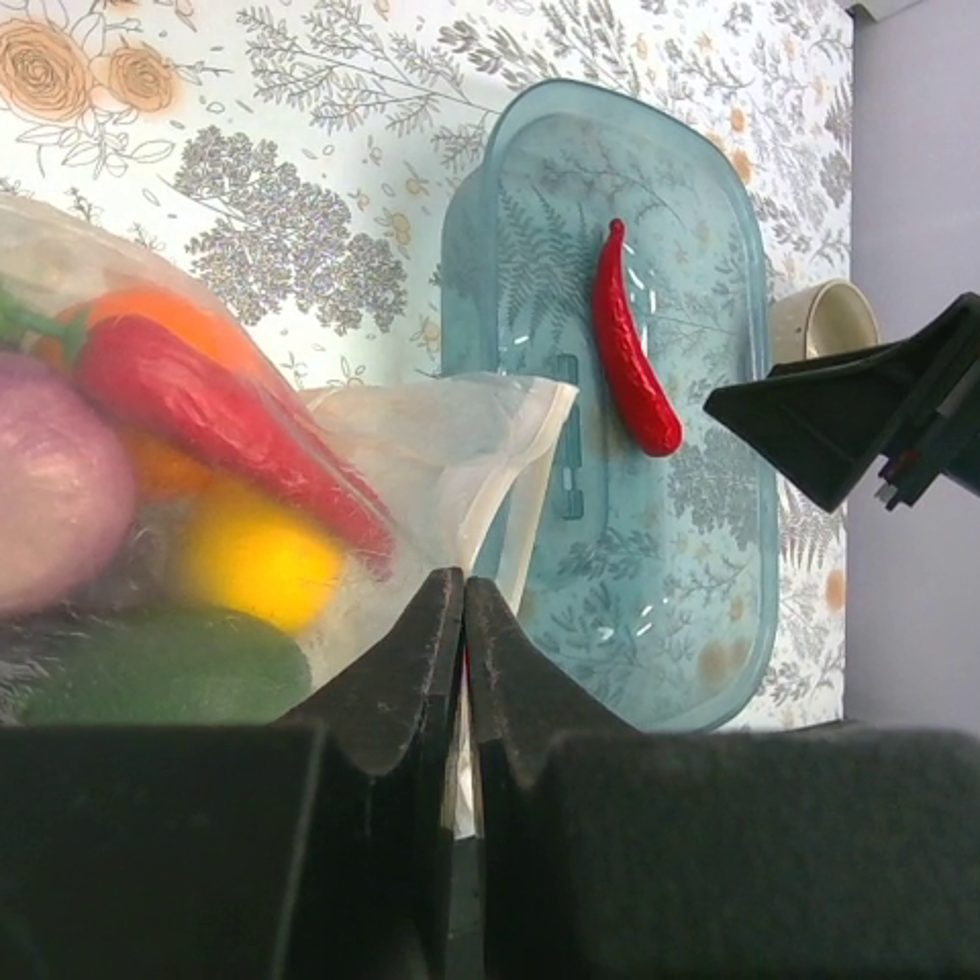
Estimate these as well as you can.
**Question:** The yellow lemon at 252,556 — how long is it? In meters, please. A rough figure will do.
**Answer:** Maybe 0.05 m.

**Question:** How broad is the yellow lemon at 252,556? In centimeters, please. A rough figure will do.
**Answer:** 4 cm wide.

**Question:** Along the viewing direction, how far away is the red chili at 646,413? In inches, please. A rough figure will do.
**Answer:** It's about 21 in away.

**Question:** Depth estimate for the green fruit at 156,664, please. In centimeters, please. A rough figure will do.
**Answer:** I'd say 25 cm.

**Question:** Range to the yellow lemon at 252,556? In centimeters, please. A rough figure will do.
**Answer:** That's 28 cm.

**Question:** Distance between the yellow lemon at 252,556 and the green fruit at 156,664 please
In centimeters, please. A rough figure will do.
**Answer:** Looks like 5 cm.

